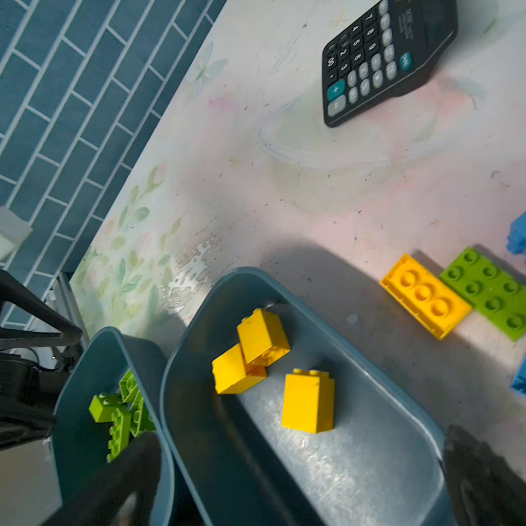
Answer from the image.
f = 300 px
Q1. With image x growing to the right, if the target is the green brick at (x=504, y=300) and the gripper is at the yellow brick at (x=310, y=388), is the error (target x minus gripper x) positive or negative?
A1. positive

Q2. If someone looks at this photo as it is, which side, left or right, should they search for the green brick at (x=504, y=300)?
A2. right

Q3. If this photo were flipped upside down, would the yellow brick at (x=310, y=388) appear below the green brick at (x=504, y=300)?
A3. no

